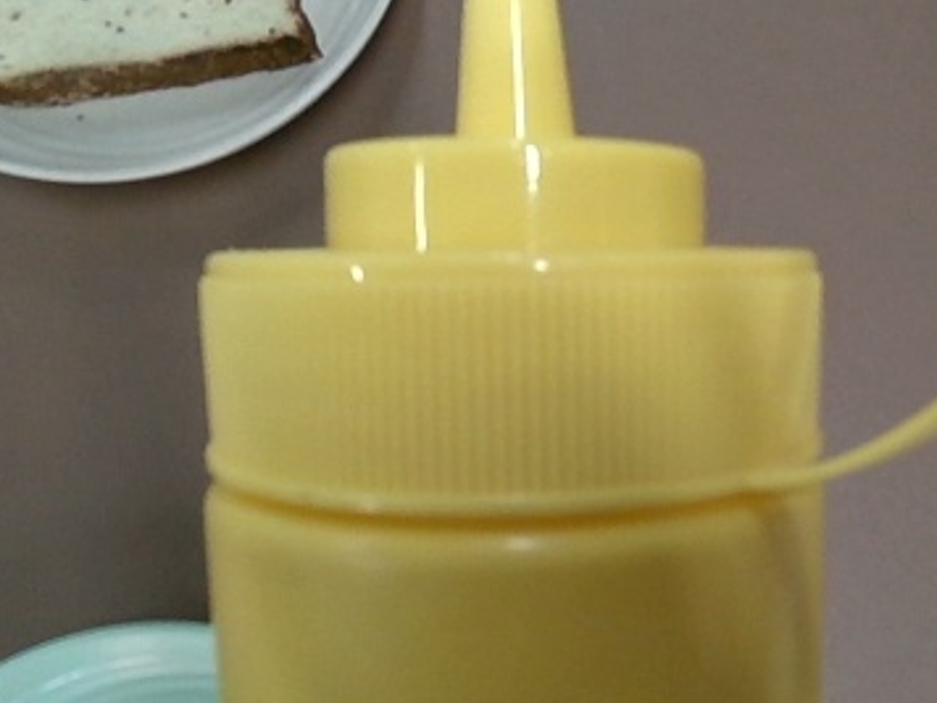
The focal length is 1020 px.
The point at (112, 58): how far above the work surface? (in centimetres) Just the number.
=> 1.7
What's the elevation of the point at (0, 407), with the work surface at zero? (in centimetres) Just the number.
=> 0.0
